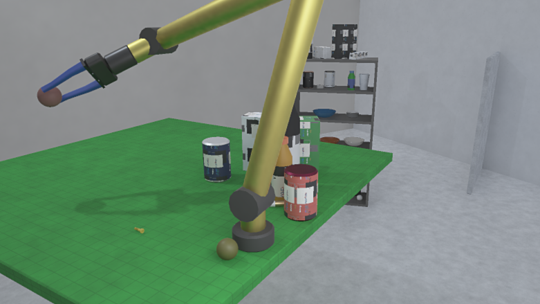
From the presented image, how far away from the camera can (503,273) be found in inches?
83.43

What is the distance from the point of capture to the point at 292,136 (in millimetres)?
1003

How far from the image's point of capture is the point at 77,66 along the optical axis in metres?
0.942

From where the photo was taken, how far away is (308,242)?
8.058 feet

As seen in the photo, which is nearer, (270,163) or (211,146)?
(270,163)

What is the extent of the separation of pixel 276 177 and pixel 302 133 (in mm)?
170

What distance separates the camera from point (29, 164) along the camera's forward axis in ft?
4.218

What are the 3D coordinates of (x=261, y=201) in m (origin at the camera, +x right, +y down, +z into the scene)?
(-0.015, 0.090, 0.758)

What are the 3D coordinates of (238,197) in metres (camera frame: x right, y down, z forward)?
(-0.058, 0.082, 0.759)

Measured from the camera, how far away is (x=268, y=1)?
0.692 m

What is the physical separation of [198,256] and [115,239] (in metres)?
0.190

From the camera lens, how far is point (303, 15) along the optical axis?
623mm

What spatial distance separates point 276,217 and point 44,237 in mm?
477

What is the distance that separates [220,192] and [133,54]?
39.2 cm

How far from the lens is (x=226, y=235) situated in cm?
84.4

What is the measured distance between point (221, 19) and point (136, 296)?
1.674 ft

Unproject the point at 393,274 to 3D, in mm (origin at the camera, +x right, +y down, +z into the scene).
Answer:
(643, 636, 2125)

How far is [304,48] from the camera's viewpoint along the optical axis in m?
0.649

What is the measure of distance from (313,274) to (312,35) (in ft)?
5.602
